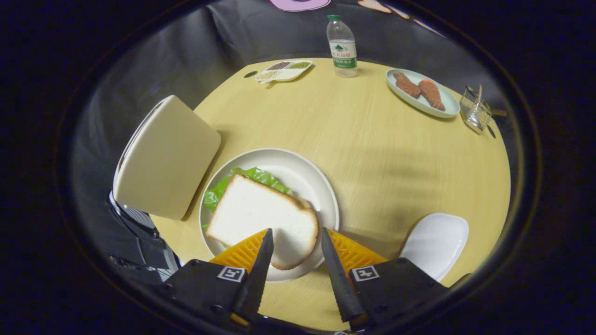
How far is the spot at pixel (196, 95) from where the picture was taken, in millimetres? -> ~513 millimetres
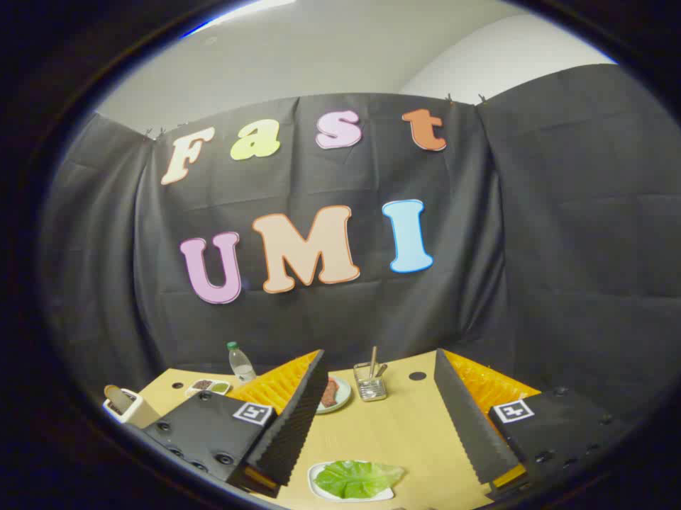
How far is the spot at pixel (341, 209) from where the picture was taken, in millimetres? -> ~809 millimetres
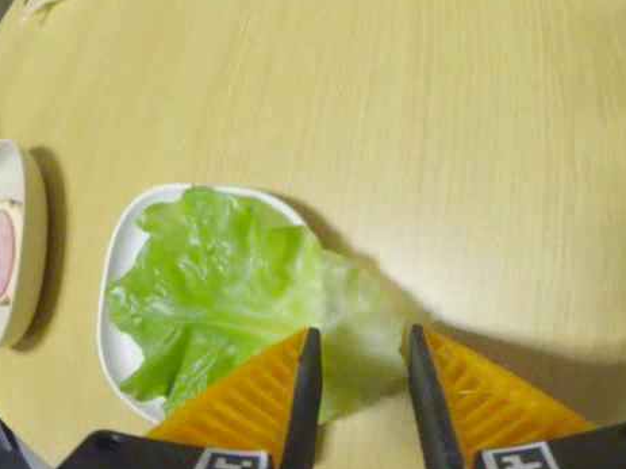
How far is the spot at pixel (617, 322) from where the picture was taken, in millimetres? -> ~137 millimetres
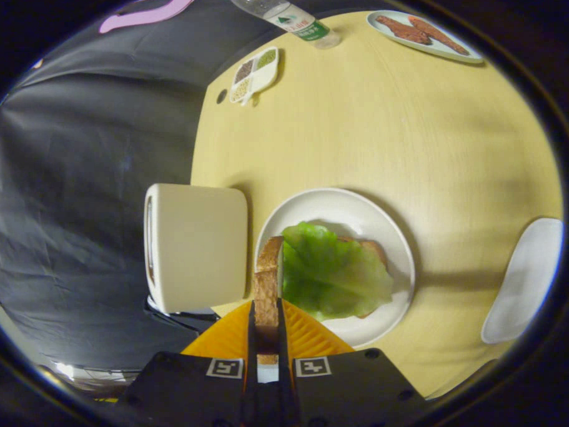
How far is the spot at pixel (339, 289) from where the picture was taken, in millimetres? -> ~166 millimetres
